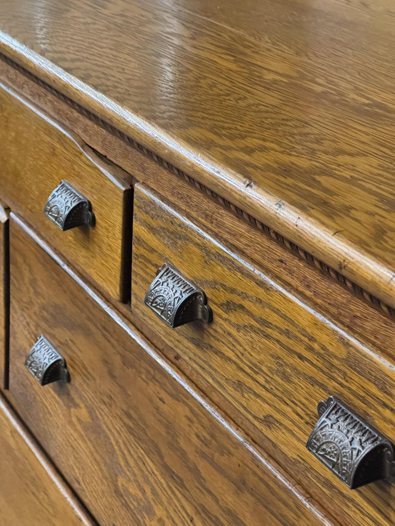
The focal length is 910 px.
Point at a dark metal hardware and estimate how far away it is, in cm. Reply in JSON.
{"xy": [177, 299], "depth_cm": 96.8}
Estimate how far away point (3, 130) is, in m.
1.220
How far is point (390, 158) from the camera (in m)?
0.935
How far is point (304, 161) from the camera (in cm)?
90.5
